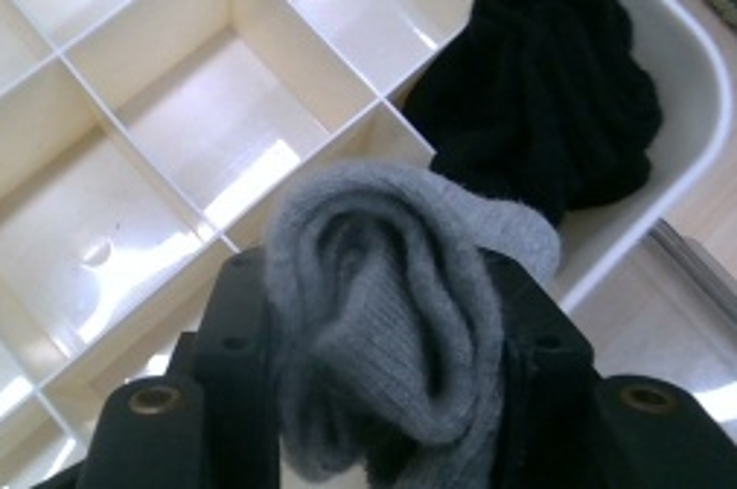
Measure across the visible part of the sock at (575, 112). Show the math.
Actual size ≈ 5.8 cm
Edges: (461, 34), (648, 163)
Size in the image = √((648 − 461)² + (163 − 34)²) = 227 px
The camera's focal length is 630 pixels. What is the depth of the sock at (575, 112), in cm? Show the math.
Depth = focal length × actual size ÷ size in the image = 630 × 5.8 ÷ 227 = 16.1 cm
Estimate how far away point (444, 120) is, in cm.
17.9
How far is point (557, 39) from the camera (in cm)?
15.7
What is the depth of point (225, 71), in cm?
21.6
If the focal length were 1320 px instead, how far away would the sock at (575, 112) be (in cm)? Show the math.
Depth = focal length × actual size ÷ size in the image = 1320 × 5.8 ÷ 227 = 33.7 cm
